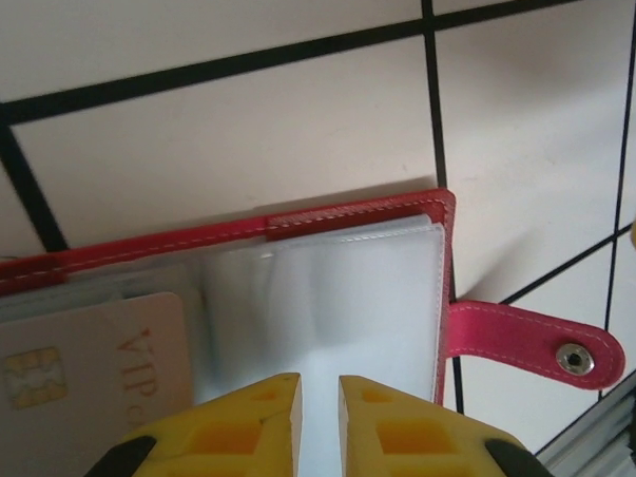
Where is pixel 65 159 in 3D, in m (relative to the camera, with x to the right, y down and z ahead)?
(-0.048, -0.015, 0.078)

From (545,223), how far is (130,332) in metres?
0.148

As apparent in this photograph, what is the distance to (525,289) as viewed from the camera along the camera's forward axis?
16.3 centimetres

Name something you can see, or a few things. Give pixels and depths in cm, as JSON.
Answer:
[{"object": "pale credit card", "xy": [79, 371], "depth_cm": 7.9}]

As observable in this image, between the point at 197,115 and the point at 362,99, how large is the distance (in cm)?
4.2

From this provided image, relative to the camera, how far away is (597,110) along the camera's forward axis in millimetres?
156

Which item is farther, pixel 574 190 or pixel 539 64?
pixel 574 190

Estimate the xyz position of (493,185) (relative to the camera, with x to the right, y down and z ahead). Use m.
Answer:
(0.058, -0.018, 0.138)

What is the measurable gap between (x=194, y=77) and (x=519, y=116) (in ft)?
0.342

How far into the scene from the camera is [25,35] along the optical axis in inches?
2.77

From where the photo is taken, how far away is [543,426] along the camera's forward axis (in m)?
0.202

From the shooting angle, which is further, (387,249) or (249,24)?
(387,249)

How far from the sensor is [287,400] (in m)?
0.076

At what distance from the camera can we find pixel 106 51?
0.076 metres

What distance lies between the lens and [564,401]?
20.6 centimetres

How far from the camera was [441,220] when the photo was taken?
0.403 ft

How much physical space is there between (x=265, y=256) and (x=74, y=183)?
0.041m
